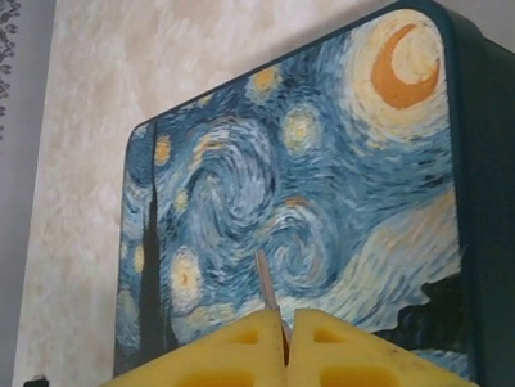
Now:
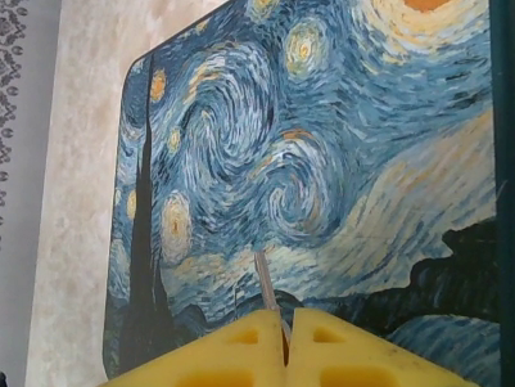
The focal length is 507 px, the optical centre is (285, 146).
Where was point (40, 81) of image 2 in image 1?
[33, 61]
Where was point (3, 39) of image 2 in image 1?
out of view
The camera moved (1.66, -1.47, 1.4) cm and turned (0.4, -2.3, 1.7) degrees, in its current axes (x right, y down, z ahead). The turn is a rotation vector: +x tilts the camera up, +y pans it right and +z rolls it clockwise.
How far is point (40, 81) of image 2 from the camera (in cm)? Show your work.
Match in image 1: (33, 61)
Lens distortion: small
Corrected for the turn = (33, 61) rotated by (-0.4, 2.3, -1.7) degrees = (56, 73)
Parallax in x = 56 - 40 = 16 px
Pixels from centre = 56 - 285 = -229 px
Depth = (focal length * move right - pixels from centre * move ahead) / parallax = (507 * 1.66 - (-229) * 1.4) / 16 = (841.62 - (-320.6)) / 16 = 1162.22 / 16 = 72.6 cm
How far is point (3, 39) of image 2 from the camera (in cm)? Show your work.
Match in image 1: out of view, so can't triangulate
Depth by eye ~ 70.2 cm
